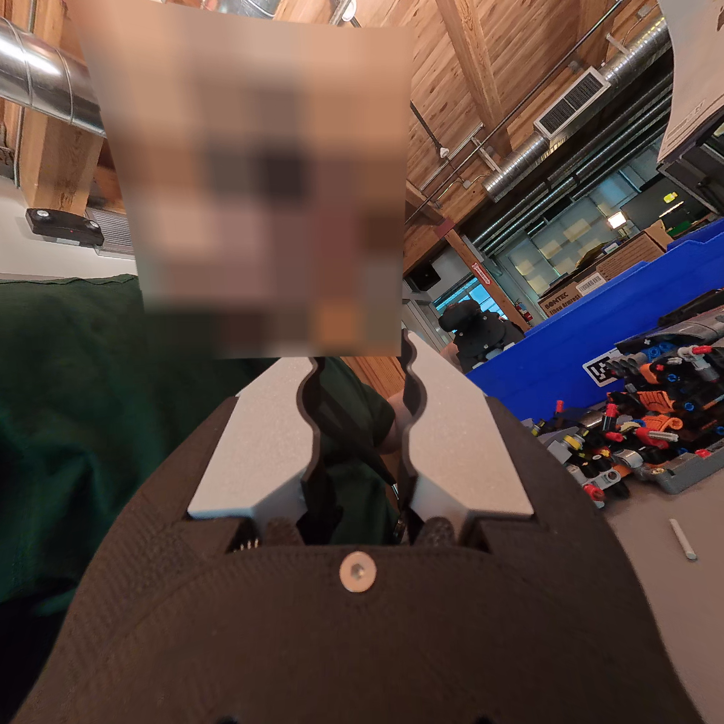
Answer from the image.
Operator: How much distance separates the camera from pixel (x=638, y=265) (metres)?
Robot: It's 0.435 metres away.
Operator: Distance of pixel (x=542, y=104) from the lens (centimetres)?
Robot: Looks like 427.5 centimetres.
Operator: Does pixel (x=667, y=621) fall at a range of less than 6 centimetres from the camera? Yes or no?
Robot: No.
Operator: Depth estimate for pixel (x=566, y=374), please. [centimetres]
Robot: About 34.5 centimetres.
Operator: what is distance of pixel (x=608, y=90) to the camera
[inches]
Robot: 137.8 inches or so.
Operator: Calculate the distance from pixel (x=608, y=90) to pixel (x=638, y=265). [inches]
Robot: It's about 194.2 inches.
